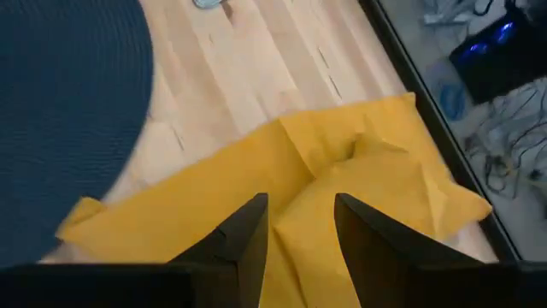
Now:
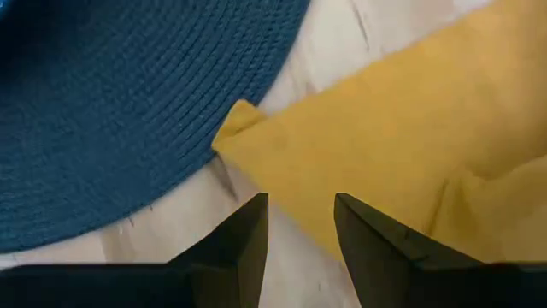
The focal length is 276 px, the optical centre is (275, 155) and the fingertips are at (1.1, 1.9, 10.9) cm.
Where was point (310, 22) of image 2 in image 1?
[143, 143]
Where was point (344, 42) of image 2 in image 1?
[168, 153]
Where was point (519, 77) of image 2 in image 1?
[279, 164]
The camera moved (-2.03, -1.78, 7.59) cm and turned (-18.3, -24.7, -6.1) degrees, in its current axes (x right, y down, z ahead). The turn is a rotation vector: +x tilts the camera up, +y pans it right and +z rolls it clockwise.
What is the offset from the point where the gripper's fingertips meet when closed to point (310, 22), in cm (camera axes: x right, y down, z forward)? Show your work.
Match in image 1: (143, 143)
Lens distortion: small
Without the rotation = (143, 143) rotated by (18.3, 24.7, 6.1) degrees = (274, 47)
Parallax in x = 274 − 310 = -36 px
Pixels from centre = 274 − 275 = -1 px
Depth = (focal length × move right − pixels from centre × move ahead) ÷ parallax = (276 × (-2.03) − (-1) × 7.59) ÷ (-36) = (-560.28 − (-7.59)) ÷ (-36) = -552.69 ÷ (-36) = 15.4 cm
Right of the camera = (x − centre x) × depth ÷ focal length = (310 − 275) × 15.4 ÷ 276 = 2.0 cm
Down from the camera = (y − centre y) × depth ÷ focal length = (22 − 155) × 15.4 ÷ 276 = -7.4 cm
Offset = (right, down, depth) − fingertips = (2.0, -7.4, 15.4) − (1.1, 1.9, 10.9) = (0.9, -9.3, 4.5) cm
Between the fingers? no
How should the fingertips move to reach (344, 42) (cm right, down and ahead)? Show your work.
Match in image 1: (168, 153)
Lens distortion: small
Without the rotation = (168, 153) rotated by (18.3, 24.7, 6.1) degrees = (296, 58)
Parallax in x = 296 − 344 = -48 px
Pixels from centre = 296 − 275 = 21 px
Depth = (focal length × move right − pixels from centre × move ahead) ÷ parallax = (276 × (-2.03) − 21 × 7.59) ÷ (-48) = (-560.28 − 159.39) ÷ (-48) = -719.67 ÷ (-48) = 15.0 cm
Right of the camera = (x − centre x) × depth ÷ focal length = (344 − 275) × 15.0 ÷ 276 = 3.8 cm
Down from the camera = (y − centre y) × depth ÷ focal length = (42 − 155) × 15.0 ÷ 276 = -6.1 cm
Offset = (right, down, depth) − fingertips = (3.8, -6.1, 15.0) − (1.1, 1.9, 10.9) = (2.7, -8.0, 4.1) cm
Between the fingers? no
